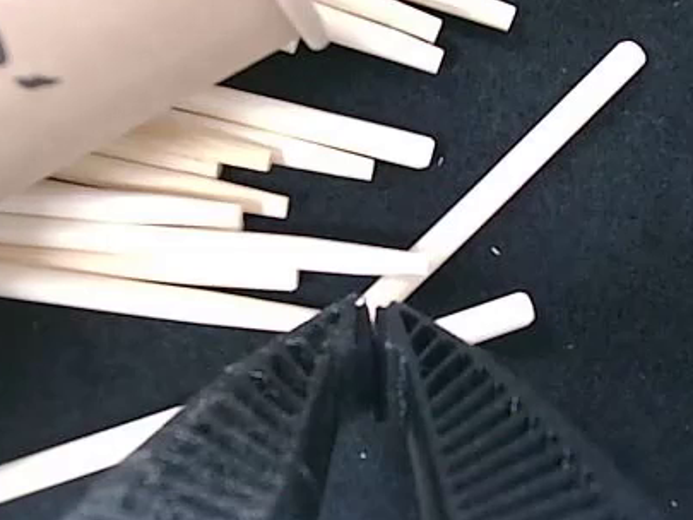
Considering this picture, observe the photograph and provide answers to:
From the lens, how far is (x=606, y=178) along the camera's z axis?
13.6 centimetres

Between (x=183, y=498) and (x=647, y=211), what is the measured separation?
3.60 inches

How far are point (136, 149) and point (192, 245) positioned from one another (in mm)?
19

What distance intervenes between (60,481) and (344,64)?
87mm

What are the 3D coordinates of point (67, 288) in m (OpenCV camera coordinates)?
(-0.048, 0.005, 0.139)

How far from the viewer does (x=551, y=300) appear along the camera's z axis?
13.6cm

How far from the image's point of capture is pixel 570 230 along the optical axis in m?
0.137

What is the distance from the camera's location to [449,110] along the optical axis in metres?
0.138

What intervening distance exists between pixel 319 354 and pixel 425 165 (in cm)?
4.0

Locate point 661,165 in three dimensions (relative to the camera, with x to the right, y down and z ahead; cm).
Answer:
(5.7, -1.7, 13.5)

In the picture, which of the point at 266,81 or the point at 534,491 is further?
the point at 266,81

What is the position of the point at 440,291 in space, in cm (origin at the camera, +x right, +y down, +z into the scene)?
(1.7, 0.6, 13.8)

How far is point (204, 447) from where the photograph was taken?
99mm

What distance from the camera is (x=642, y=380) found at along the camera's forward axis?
0.444ft

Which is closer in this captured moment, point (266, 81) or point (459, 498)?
point (459, 498)

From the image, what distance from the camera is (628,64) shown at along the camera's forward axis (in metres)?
0.134

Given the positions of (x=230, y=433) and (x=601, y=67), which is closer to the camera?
(x=230, y=433)

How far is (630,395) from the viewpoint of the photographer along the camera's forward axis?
13.5 cm

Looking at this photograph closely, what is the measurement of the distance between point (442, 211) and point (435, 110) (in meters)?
0.018

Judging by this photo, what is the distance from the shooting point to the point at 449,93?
13.8 centimetres

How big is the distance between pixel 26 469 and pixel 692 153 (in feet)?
0.424
